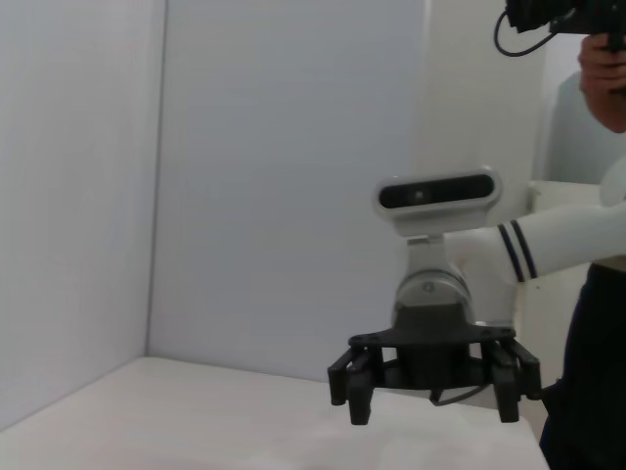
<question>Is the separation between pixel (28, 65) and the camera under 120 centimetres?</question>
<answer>yes</answer>
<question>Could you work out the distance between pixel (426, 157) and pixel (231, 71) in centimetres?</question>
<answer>99.2 centimetres</answer>
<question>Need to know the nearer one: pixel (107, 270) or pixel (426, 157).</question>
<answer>pixel (107, 270)</answer>
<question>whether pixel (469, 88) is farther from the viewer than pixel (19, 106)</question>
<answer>yes</answer>
